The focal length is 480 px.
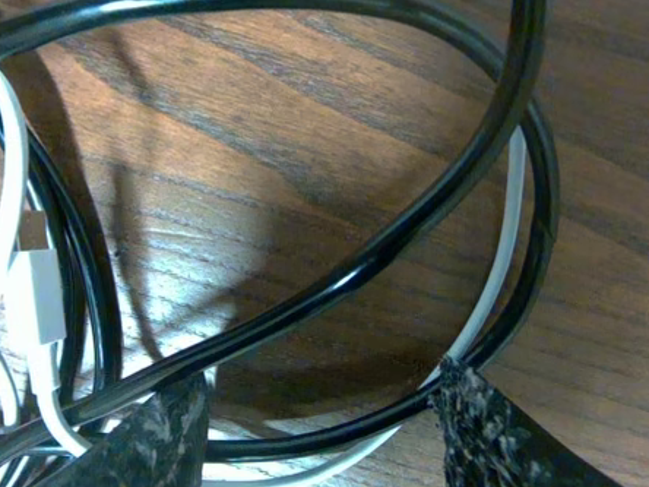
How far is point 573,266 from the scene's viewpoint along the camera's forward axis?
0.10 metres

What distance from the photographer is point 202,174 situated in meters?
0.10

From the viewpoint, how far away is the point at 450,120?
102 mm

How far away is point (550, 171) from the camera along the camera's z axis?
0.10 m

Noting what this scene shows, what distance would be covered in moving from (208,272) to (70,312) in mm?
31

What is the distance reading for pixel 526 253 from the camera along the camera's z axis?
0.10m

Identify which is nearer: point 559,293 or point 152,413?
point 152,413

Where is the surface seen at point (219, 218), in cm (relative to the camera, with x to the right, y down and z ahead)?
(-2.3, -0.5, 10.2)

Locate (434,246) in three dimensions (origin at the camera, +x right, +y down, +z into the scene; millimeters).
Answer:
(24, 1, 103)

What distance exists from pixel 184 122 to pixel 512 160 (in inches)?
2.77

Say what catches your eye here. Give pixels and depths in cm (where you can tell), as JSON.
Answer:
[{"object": "white cable", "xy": [12, 176]}, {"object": "black cable", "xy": [335, 284]}, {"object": "white plug", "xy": [37, 301], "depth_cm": 9.1}]

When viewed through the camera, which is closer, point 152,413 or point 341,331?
point 152,413

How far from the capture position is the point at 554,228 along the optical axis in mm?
102

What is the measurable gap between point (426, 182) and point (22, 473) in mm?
108

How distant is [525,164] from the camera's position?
0.10 m

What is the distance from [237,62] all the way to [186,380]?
66mm

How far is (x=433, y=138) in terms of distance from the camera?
0.334ft
